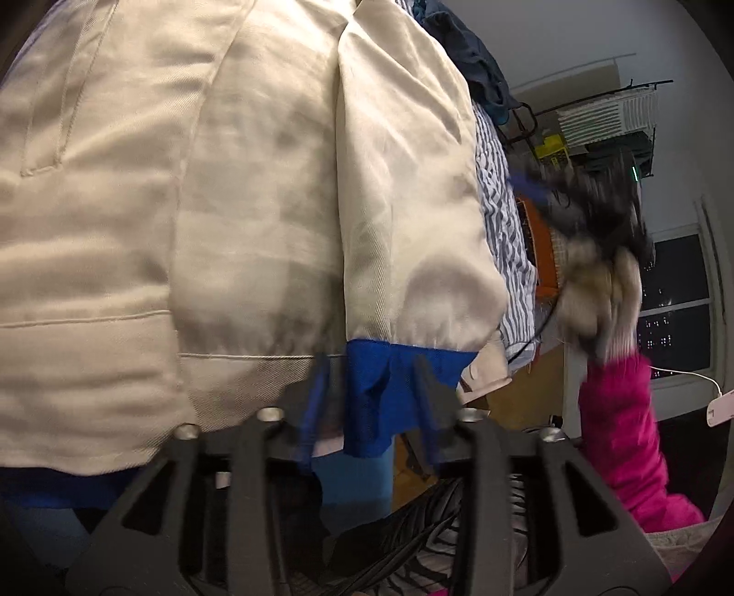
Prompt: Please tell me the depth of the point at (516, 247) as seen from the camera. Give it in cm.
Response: Its depth is about 41.7 cm.

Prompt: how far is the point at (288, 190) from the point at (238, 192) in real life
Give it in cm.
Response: About 3.0 cm apart.

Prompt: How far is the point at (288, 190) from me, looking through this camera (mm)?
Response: Around 144 mm.

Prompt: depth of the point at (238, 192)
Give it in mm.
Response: 124 mm or so.

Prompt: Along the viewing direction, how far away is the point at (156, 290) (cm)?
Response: Maybe 8.5 cm.

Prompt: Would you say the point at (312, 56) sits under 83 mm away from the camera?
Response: nope

